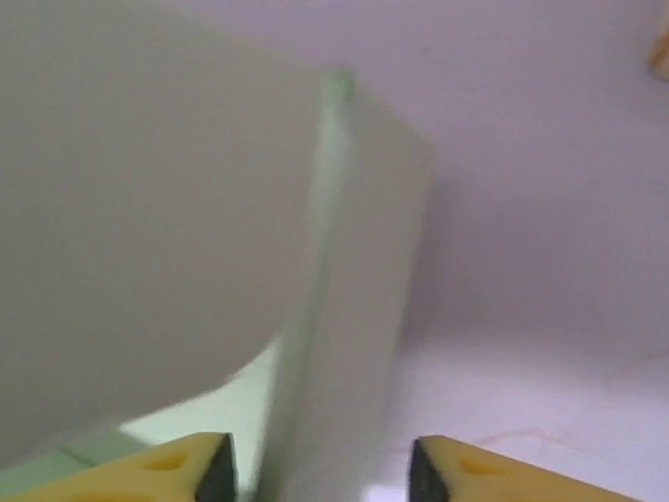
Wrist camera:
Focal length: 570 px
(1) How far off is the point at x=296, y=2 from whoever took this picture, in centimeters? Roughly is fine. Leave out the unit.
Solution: 16
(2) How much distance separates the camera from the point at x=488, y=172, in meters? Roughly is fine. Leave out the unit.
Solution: 0.14
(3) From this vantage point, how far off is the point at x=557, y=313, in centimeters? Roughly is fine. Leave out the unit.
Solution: 14
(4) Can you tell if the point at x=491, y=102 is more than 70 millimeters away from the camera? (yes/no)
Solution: yes
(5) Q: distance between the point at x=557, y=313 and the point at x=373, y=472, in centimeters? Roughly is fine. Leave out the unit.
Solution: 6
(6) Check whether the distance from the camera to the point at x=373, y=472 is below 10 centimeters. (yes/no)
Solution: no
